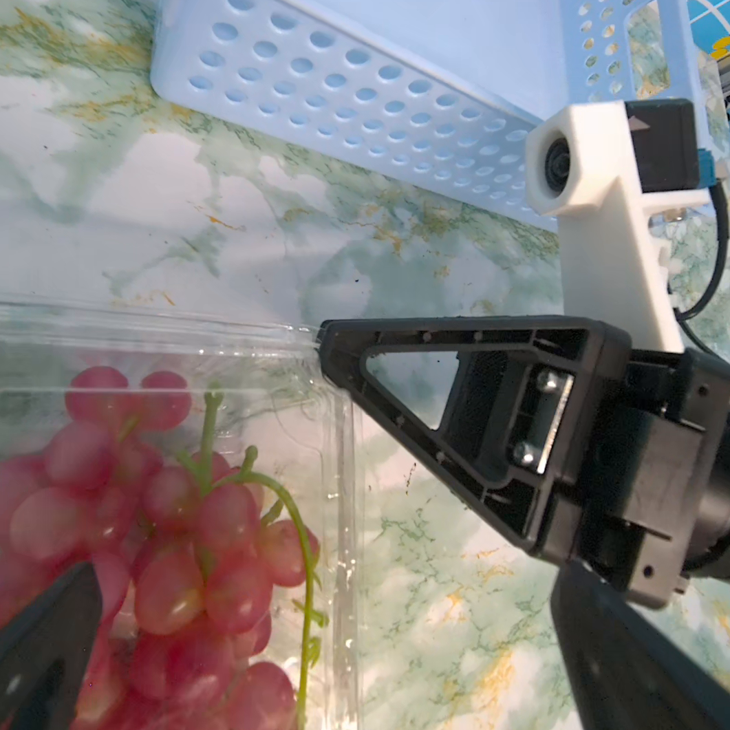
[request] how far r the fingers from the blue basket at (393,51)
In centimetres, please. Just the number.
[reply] 15.5
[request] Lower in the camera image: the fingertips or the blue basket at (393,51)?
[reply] the fingertips
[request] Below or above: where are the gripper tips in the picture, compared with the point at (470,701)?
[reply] above
